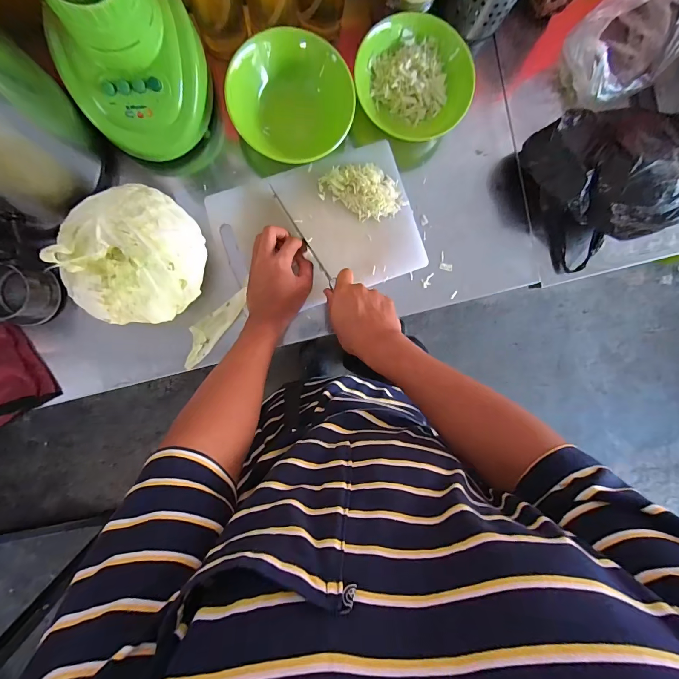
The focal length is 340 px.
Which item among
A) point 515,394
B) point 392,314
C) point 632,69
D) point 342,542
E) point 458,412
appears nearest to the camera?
point 342,542

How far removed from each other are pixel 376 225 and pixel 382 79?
208 mm

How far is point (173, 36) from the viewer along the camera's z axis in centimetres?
40.9

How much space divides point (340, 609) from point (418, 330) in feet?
3.97

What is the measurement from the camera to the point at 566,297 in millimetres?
1342

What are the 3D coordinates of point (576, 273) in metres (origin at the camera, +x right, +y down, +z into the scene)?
(0.404, -0.112, 0.576)

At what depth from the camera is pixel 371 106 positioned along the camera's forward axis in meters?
0.51

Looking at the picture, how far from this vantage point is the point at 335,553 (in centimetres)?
22.2

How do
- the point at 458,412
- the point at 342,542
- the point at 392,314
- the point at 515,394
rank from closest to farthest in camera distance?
the point at 342,542, the point at 458,412, the point at 392,314, the point at 515,394

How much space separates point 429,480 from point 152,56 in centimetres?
57.1

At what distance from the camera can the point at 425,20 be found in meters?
0.48

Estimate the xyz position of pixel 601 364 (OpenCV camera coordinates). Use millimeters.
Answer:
(1097, 106, 1419)

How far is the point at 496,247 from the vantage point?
568 mm

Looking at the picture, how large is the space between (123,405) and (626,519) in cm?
145.2

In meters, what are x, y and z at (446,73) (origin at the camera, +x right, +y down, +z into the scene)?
(0.158, -0.392, 0.497)

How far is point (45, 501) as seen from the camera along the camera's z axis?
1.24 m

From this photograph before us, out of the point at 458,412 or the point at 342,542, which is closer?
the point at 342,542

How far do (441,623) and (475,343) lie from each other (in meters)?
1.30

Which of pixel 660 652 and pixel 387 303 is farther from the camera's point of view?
pixel 387 303

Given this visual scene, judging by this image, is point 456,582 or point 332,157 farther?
point 332,157

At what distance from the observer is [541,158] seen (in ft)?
1.61

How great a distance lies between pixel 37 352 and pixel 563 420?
1737 millimetres

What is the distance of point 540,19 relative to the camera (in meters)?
0.54
